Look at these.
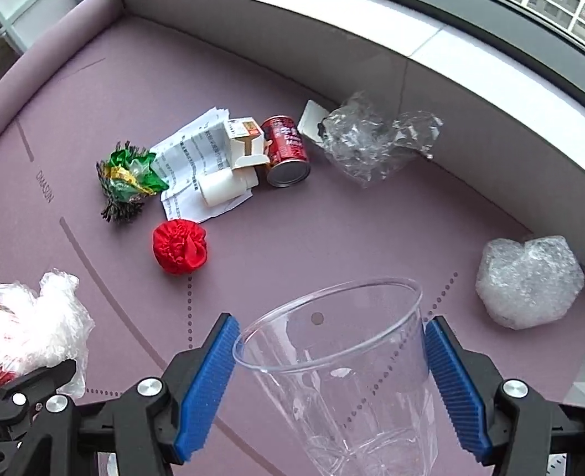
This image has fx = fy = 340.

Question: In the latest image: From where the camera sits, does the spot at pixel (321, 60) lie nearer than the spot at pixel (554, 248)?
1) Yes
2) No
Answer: 2) No

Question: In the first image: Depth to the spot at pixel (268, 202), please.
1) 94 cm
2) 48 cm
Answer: 2) 48 cm

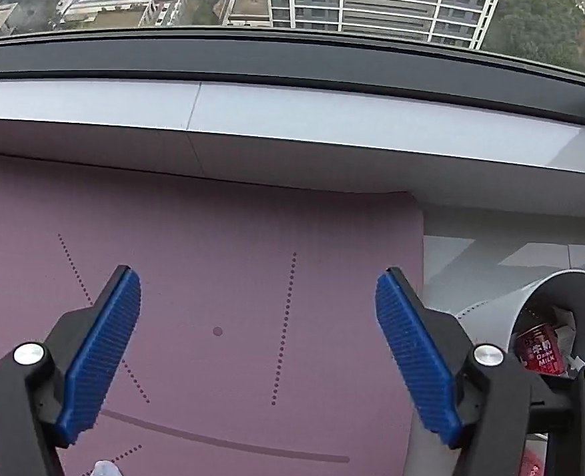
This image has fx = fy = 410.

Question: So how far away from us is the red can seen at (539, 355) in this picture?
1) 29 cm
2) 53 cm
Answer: 2) 53 cm

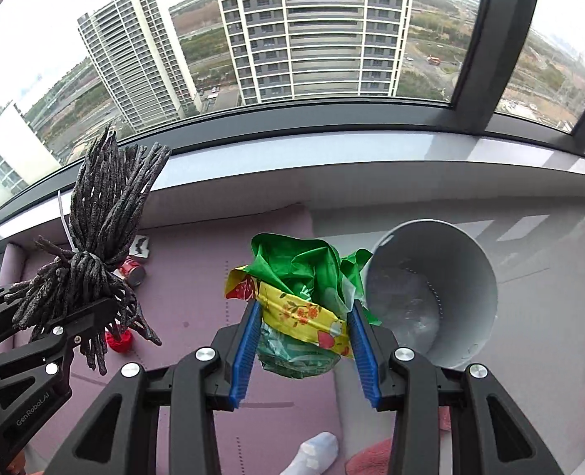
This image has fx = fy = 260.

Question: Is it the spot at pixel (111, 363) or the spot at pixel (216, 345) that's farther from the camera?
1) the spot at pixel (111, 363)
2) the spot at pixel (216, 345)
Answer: 1) the spot at pixel (111, 363)

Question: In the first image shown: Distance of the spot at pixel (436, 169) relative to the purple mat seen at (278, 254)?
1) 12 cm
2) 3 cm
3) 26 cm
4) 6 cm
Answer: 3) 26 cm

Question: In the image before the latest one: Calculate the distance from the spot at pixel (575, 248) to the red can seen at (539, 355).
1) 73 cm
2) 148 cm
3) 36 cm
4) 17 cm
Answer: 3) 36 cm

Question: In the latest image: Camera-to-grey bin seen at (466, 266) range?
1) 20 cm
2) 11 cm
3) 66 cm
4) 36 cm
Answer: 4) 36 cm

